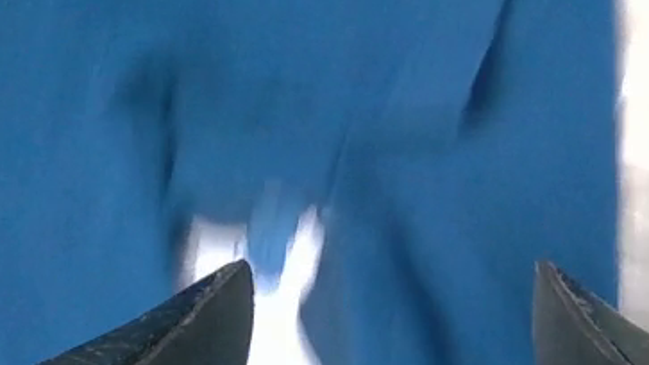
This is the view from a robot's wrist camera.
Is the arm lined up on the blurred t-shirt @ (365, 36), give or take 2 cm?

yes

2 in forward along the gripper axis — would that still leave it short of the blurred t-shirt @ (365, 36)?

yes

